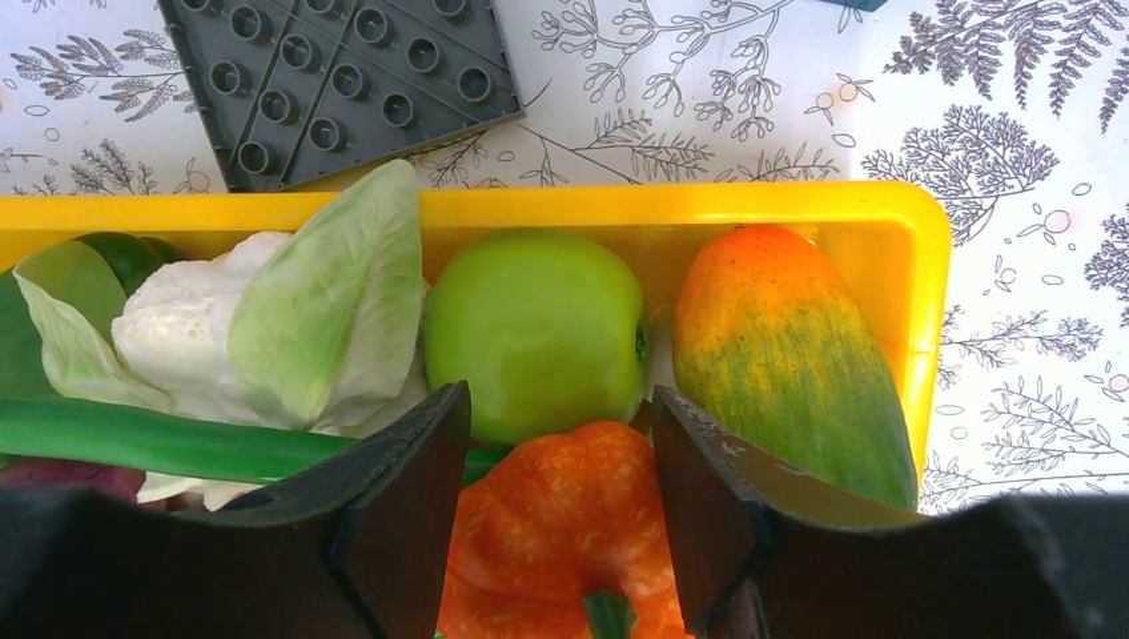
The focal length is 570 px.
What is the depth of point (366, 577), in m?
0.075
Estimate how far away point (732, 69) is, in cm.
21.9
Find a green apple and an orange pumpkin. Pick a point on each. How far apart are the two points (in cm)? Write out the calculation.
Green apple: pixel (534, 320), depth ≈ 16.7 cm
Orange pumpkin: pixel (558, 538), depth ≈ 12.7 cm
Gap in the image plane ≈ 5.0 cm
Depth gap = 16.7 − 12.7 = 4.0 cm
Total distance = √(gap in the image plane² + depth gap²) = √(5.0² + 4.0²) = 6.4 cm
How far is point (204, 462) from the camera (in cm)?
15.8
